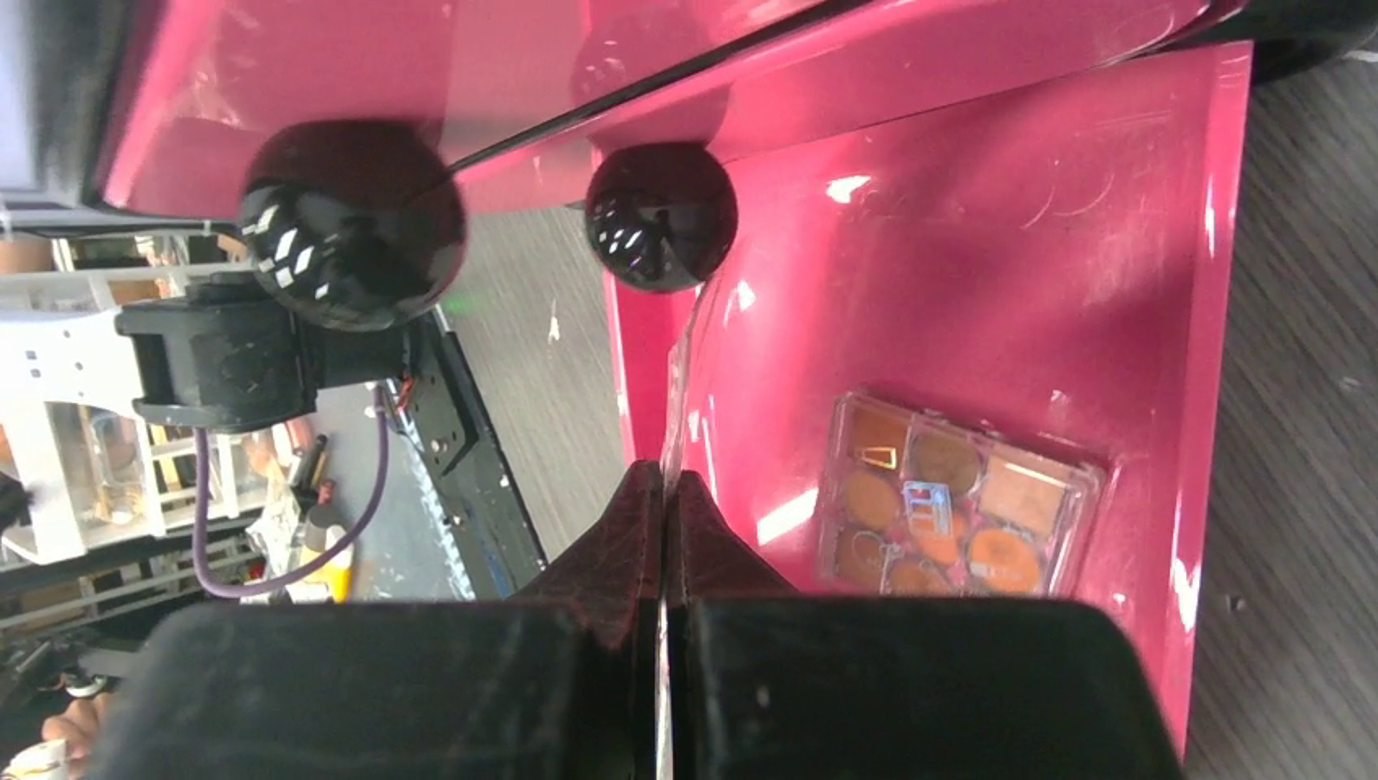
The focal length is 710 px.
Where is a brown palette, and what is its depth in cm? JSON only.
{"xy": [954, 512], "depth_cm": 18.7}
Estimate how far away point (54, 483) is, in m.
0.670
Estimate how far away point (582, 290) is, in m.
0.328
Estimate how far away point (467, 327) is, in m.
0.426
